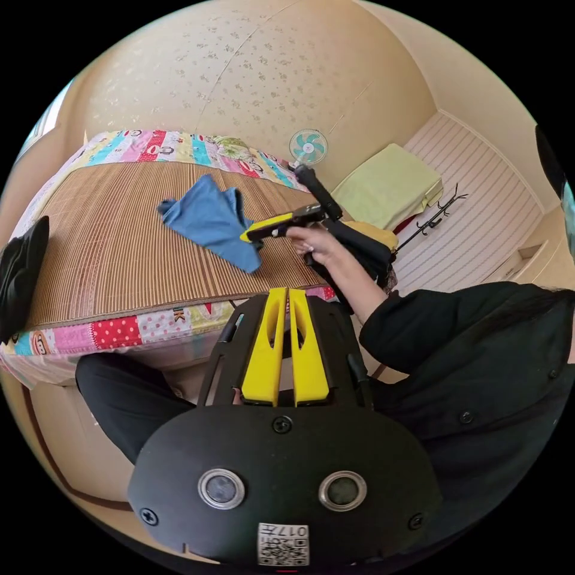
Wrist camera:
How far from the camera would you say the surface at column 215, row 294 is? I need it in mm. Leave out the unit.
366
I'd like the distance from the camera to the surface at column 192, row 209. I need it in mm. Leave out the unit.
422
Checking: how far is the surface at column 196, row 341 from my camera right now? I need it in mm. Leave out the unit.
358
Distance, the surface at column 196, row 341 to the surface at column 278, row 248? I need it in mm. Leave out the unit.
409
